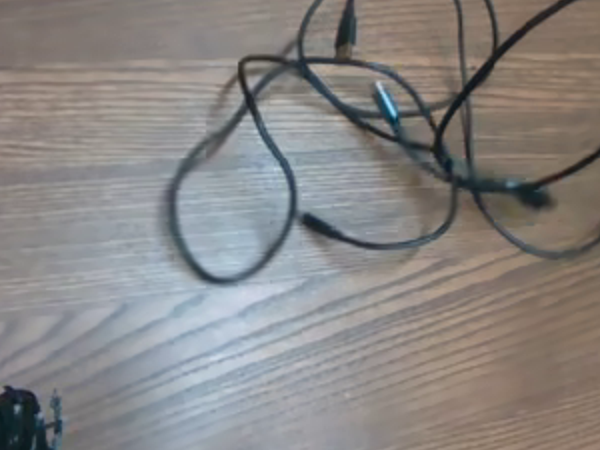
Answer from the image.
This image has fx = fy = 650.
From where this photo was taken, how far away is point x=537, y=145, in cm?
Answer: 51.7
Please tell me the depth of point x=85, y=157 as seen from the camera. [cm]
Answer: 43.3
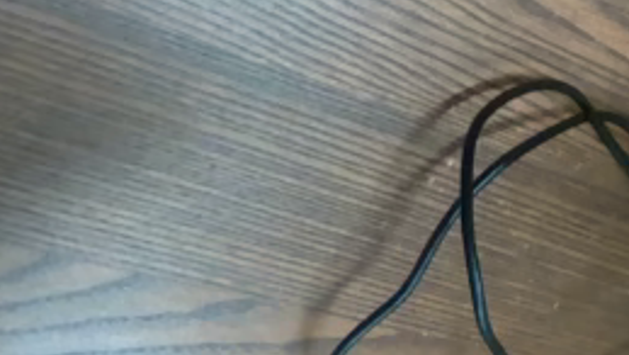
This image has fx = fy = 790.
From where this photo was taken, how far away is point x=414, y=307, in cm?
Answer: 34.7
Please tell me the depth of point x=195, y=35 as seen from the camera. [cm]
Answer: 28.6
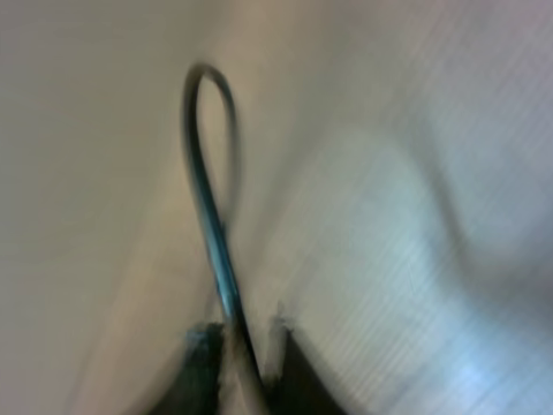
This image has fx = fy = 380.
From where this photo was taken, how far away is point x=487, y=78, in cm?
Answer: 18.9
Please tell me the depth of point x=547, y=238 as seen from the camera. [cm]
Answer: 17.5
